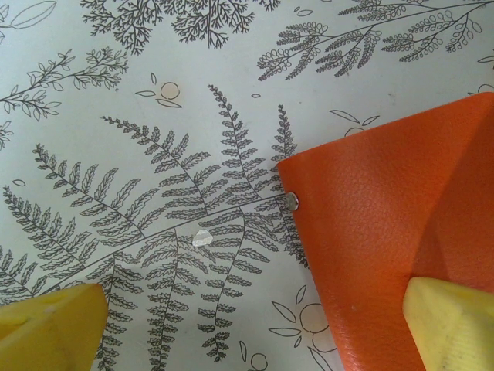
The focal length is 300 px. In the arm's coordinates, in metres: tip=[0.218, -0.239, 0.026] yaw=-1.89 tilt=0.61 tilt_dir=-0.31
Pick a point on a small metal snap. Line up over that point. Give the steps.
Small metal snap: at (292, 201)
Going straight down, the gripper lands at: (255, 288)
Offset right in the image ≈ 0.013 m
Offset up in the image ≈ 0.030 m
Image right, in the arm's axes = (cos(yaw), sin(yaw)) = (cos(-1.89), sin(-1.89)) = (-0.314, -0.949)
Image up, in the arm's axes = (-sin(yaw), cos(yaw)) = (0.949, -0.314)
Move = offset right × image right + offset up × image up = 0.013 × (-0.314, -0.949) + 0.030 × (0.949, -0.314) = (0.024, -0.022) m
Goal = tip + move = (0.218, -0.239) + (0.024, -0.022) = (0.242, -0.261) m
Length of the move = √(0.024² + (-0.022)²) = 0.033 m
Lined up before the move (within 0.02 m)? 0.033 ≥ 0.02, so no
